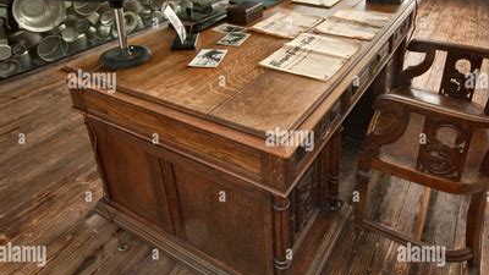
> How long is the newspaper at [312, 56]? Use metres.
It's about 0.43 metres long.
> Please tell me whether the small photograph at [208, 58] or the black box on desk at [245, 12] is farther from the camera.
The black box on desk is the farther one.
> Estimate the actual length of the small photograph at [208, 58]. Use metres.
My estimate is 0.16 metres.
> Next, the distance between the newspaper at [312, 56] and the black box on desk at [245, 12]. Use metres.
Close to 0.57 metres.
